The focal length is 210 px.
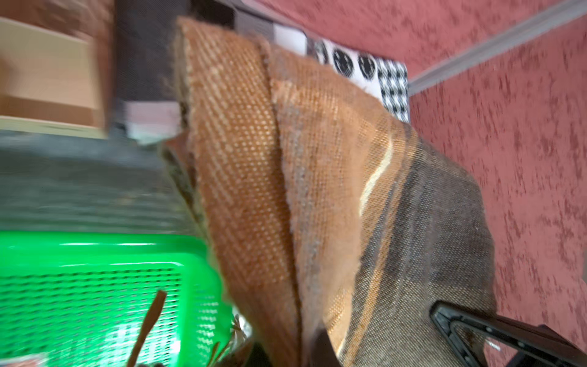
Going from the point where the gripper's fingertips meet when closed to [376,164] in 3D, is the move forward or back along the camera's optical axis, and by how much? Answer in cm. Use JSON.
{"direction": "forward", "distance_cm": 4.7}

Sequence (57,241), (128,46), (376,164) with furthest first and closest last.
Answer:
(128,46) → (57,241) → (376,164)

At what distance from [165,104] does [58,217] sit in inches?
6.87

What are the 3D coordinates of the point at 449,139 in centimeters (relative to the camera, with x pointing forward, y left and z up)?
(64.6, -49.6, 12.5)

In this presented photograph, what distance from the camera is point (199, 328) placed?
0.863ft

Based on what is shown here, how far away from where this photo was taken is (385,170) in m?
0.150

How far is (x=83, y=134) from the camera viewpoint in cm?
24.4

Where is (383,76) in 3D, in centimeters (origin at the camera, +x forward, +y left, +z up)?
(53.2, -23.9, 25.4)

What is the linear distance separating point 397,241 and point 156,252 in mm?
226

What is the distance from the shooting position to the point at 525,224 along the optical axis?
0.499m

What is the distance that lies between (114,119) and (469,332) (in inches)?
16.96

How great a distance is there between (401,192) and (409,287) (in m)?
0.072

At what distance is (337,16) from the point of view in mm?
471

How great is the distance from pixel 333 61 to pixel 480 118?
18.63 inches

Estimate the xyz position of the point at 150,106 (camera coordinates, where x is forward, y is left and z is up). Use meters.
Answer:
(0.275, 0.188, 0.094)

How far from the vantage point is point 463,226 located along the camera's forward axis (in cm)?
18.7

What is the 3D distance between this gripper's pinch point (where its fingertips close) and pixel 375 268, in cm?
9.4

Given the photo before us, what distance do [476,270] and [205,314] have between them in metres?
0.295

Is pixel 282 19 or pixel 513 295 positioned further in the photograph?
pixel 513 295

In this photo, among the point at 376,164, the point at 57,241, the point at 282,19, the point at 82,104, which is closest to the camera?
the point at 376,164

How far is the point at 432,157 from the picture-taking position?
0.178m

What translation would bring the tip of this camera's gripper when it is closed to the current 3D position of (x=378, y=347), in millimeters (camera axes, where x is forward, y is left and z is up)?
(63, -67, -69)

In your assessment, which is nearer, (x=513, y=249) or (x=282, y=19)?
(x=282, y=19)

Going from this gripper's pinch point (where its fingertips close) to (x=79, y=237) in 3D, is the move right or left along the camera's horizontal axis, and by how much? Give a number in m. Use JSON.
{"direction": "left", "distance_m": 0.181}

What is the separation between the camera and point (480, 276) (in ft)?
0.584

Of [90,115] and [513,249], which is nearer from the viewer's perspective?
[90,115]

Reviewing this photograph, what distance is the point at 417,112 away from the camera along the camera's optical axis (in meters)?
0.735
